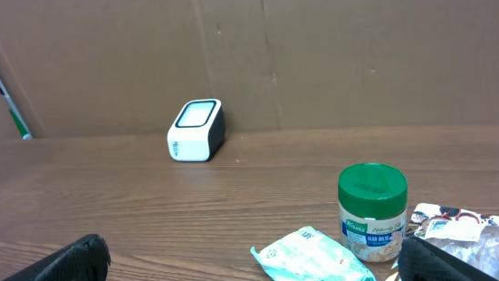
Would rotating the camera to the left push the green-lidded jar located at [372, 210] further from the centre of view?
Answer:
yes
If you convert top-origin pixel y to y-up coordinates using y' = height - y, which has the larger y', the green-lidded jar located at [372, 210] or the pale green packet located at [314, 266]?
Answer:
the green-lidded jar
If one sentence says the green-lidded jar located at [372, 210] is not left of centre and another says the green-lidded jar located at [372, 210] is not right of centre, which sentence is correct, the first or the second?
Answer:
the first
